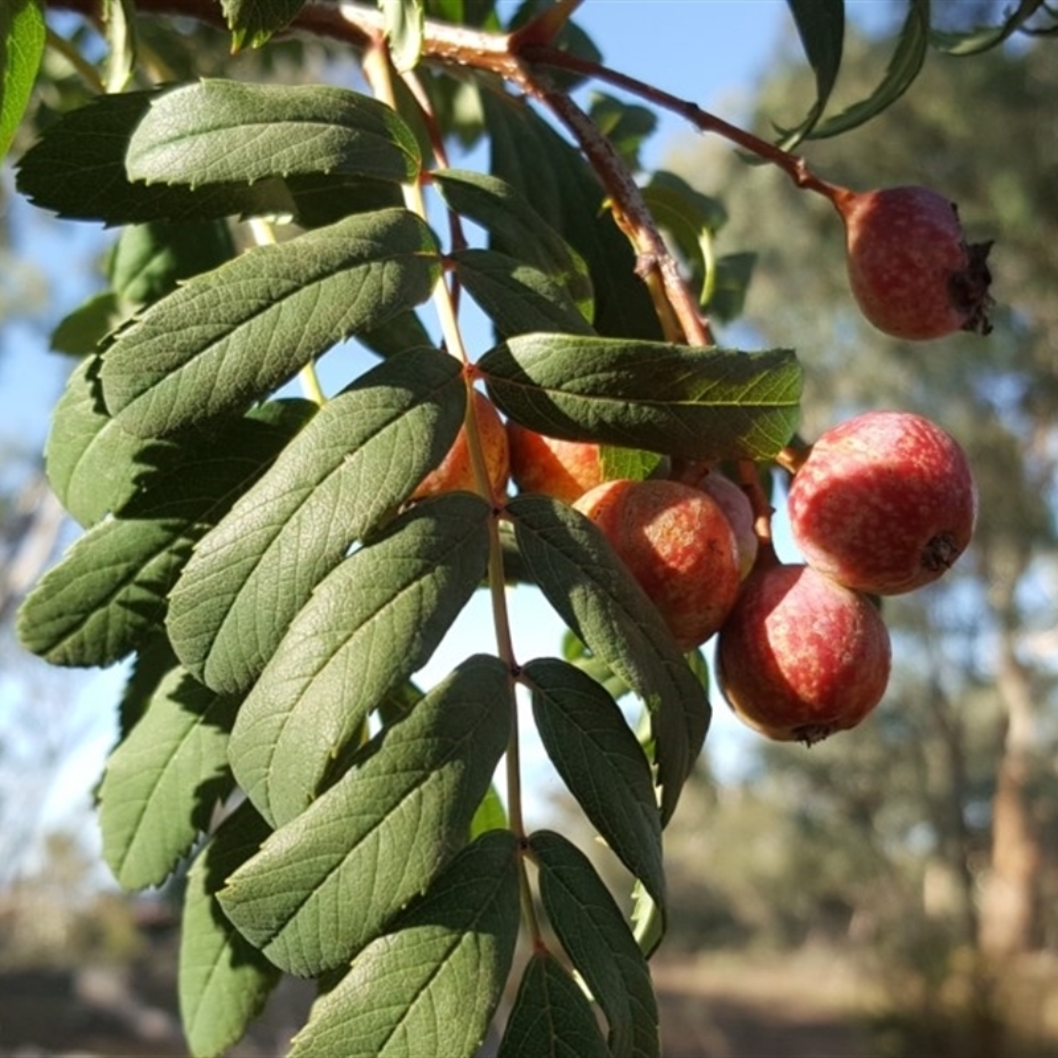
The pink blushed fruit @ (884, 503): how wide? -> ~25 mm
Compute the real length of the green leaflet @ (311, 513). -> ~49 mm
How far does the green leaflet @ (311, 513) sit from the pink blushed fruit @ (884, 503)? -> ~81 mm
